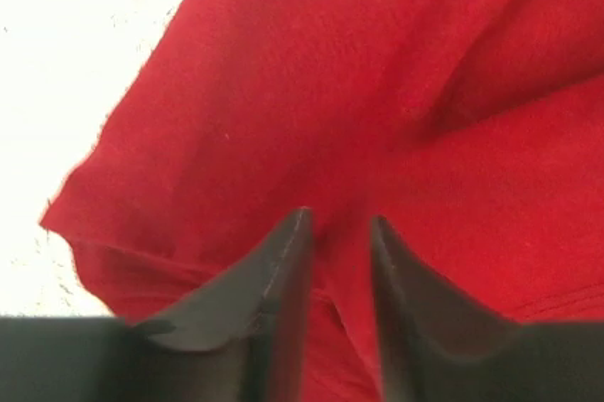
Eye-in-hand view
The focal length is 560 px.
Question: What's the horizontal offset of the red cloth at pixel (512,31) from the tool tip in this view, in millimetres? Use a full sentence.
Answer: To be in line with the red cloth at pixel (512,31), the fingertips should slide 55 millimetres right.

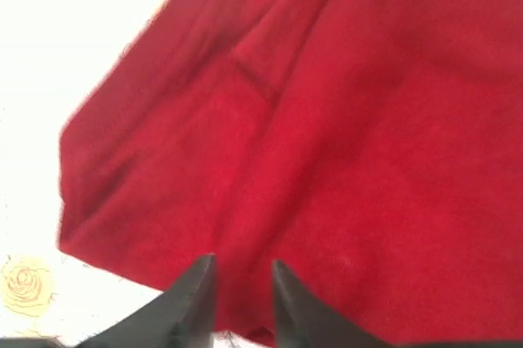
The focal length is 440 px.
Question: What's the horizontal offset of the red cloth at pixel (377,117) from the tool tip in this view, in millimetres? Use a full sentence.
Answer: To be in line with the red cloth at pixel (377,117), the fingertips should slide 57 millimetres right.

